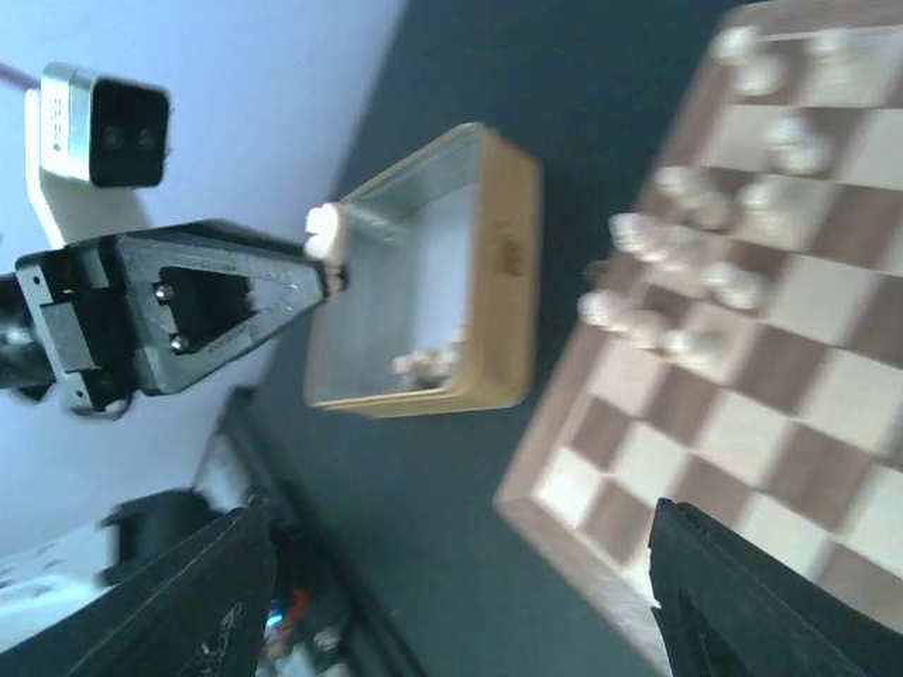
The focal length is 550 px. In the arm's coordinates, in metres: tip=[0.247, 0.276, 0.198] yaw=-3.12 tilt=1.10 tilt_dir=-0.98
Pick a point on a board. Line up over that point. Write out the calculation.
Board: at (772, 433)
Going straight down, the gripper lands at: (792, 549)
Offset right in the picture ≈ 0.002 m
Offset up in the picture ≈ 0.042 m
Picture right, in the arm's axes = (cos(yaw), sin(yaw)) = (cos(-3.12), sin(-3.12)) = (-1.000, -0.022)
Picture up, in the arm's axes = (-sin(yaw), cos(yaw)) = (0.022, -1.000)
Move = offset right × picture right + offset up × picture up = 0.002 × (-1.000, -0.022) + 0.042 × (0.022, -1.000) = (-0.001, -0.042) m
Target = tip + move = (0.247, 0.276) + (-0.001, -0.042) = (0.246, 0.234) m
Length of the move = √((-0.001)² + (-0.042)²) = 0.042 m
Lined up before moving (within 0.02 m)? 0.042 ≥ 0.02, so no
